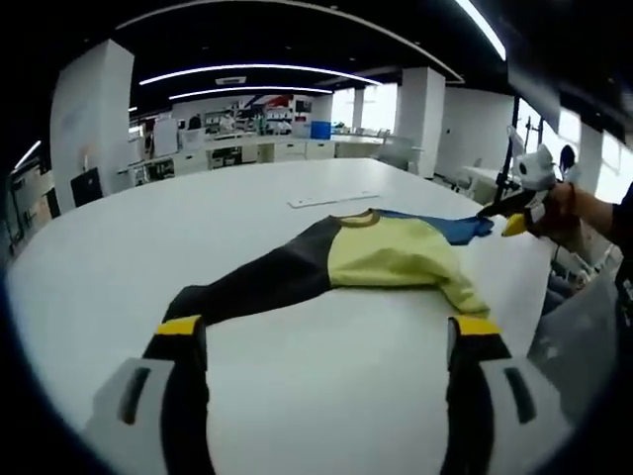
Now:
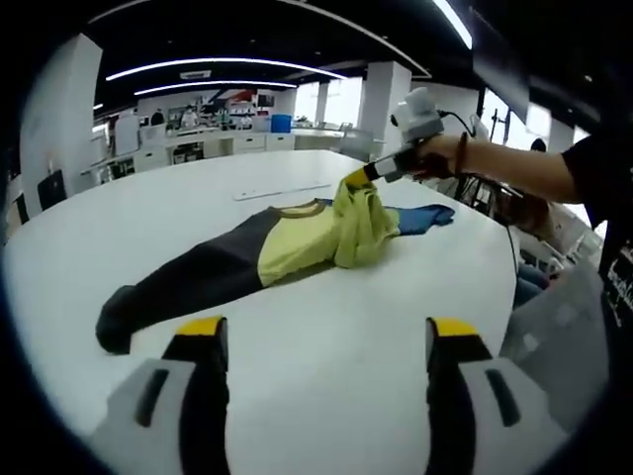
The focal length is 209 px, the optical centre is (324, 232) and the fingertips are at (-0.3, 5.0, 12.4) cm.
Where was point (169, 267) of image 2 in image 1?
[244, 270]
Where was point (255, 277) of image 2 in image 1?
[325, 280]
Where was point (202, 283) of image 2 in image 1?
[276, 285]
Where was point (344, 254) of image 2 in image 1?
[403, 262]
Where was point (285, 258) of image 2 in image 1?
[351, 264]
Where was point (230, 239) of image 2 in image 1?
[299, 245]
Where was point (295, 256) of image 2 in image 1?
[360, 262]
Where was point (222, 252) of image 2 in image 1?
[295, 257]
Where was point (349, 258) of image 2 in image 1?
[407, 266]
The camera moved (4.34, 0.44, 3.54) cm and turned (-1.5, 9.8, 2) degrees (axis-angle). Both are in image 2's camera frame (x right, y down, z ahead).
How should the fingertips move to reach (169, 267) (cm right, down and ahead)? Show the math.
Same point in image 1: (244, 270)
Lens distortion: too large to triangulate
Depth ~ 19.5 cm
Right of the camera ~ -18.4 cm
Down from the camera ~ 4.2 cm
Offset = (right, down, depth) - fingertips = (-18.4, 4.2, 19.5) - (-0.3, 5.0, 12.4) = (-18.1, -0.8, 7.1) cm
If I closed now, would that point be between the fingertips? no
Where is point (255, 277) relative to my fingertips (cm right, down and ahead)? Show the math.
Same point in image 1: (325, 280)
Lens distortion: too large to triangulate
Depth ~ 25.4 cm
Right of the camera ~ -8.9 cm
Down from the camera ~ 5.8 cm
Offset = (right, down, depth) - fingertips = (-8.9, 5.8, 25.4) - (-0.3, 5.0, 12.4) = (-8.6, 0.8, 13.0) cm
If I closed now, would that point be between the fingertips? no
